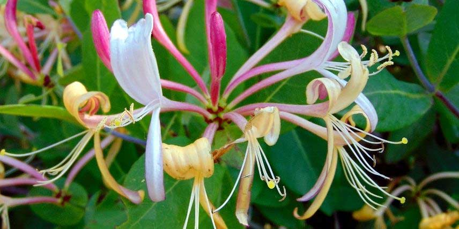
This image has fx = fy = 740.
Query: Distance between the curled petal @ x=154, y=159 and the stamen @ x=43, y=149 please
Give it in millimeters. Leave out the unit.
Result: 45
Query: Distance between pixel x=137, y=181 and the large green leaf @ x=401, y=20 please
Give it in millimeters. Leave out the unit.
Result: 83
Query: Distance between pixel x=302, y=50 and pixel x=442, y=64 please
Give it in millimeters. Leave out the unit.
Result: 45
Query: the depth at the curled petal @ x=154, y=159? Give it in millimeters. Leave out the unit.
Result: 155
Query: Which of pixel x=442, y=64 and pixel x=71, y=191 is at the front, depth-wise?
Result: pixel x=442, y=64
